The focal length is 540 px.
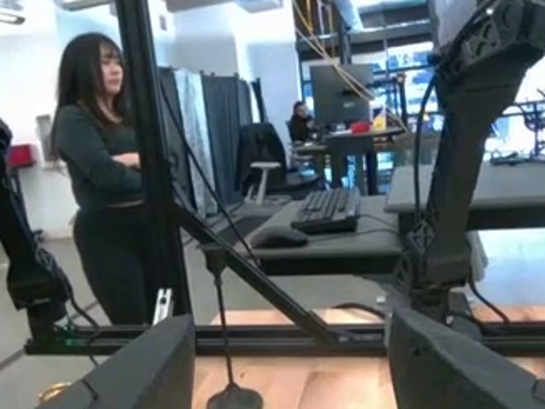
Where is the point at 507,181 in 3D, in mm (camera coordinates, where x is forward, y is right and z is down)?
(1136, 480, -46)

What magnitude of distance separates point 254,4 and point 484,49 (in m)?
5.033

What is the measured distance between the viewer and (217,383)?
0.689m

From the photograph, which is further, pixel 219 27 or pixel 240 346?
pixel 219 27

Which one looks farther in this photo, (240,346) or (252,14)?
(252,14)

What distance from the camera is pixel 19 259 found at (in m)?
0.757

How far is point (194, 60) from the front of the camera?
5.294 m

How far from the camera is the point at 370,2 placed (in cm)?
502.1

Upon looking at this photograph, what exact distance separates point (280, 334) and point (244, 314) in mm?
123

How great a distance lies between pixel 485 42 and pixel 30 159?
532.8 centimetres

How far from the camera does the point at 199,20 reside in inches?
207.33

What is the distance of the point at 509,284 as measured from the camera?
123.97 inches

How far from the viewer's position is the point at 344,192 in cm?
147.8

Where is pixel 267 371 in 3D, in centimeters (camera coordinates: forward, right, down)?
(70.7, -0.7, 22.2)

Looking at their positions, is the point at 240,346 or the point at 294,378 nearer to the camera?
the point at 294,378

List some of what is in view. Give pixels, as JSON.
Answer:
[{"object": "person", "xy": [102, 156]}]

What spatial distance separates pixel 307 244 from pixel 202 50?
454.0 centimetres

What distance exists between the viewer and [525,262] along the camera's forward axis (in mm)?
3474
